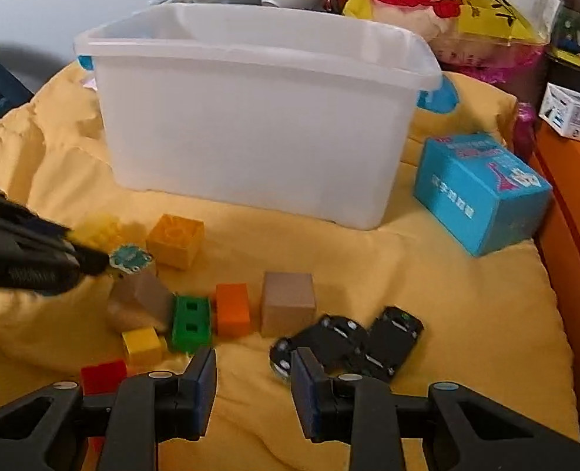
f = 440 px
how far between the yellow cloth near 435,307 and the wooden cube near 287,301
Report lengths in centimetres.
11.0 cm.
how far between the orange brick near 232,310 and the white plastic bin near 259,125
Report lengths in centimetres.
13.8 cm.
how far between the blue carton near 479,189 and the green brick near 191,322
Report lengths in centimetres.
24.5 cm.
how far between the small yellow cube near 141,345 and the red cube near 103,377
Report lengths in centimetres.
3.3 cm.
how far between the spot at pixel 552,357 and the spot at pixel 408,6
Report lengths in centimetres.
39.5 cm.
